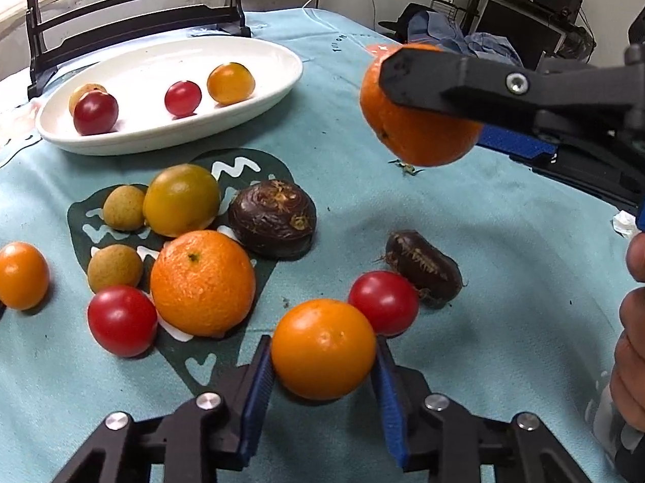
Please state how far the yellow-green fruit located at <116, 265> has to travel left/right, up/down and forward/back, in directions relative to the camera, to get to the red tomato located at <387, 299>. Report lengths in millimeters. A rough figure will do. Use signs: + is right and down and forward.
119, 14, 8
Which direction, right or left, would a robot push the white plate located at <138, 77> to get it to the small orange fruit located at <322, 348>?
right
Toward the yellow-green fruit located at <116, 265>: does the white plate located at <138, 77> go closer to the camera or farther from the camera?
closer
Is the small orange fruit located at <322, 348> less than 60 millimeters in width?
yes
Against the small orange fruit located at <322, 348> as a reference, what is the depth of the white plate located at <138, 77> relative to the camera? Answer farther or closer.
farther
in the picture, is the small orange fruit located at <322, 348> down or up relative to the yellow-green fruit located at <116, 265>?
down
